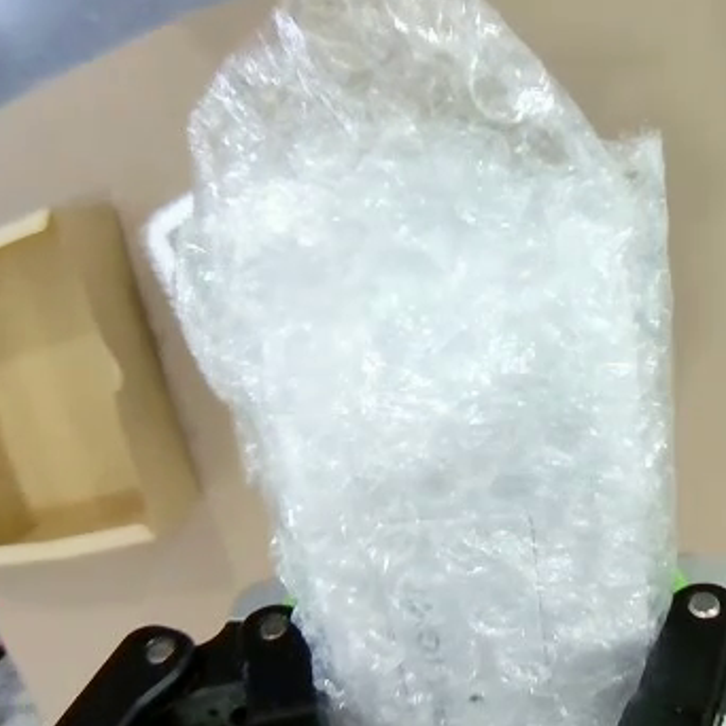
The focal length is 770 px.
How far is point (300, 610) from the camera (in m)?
0.10
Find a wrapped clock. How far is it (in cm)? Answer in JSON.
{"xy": [436, 355], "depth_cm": 8.9}
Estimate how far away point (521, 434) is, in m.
0.09
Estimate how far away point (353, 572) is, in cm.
9.4
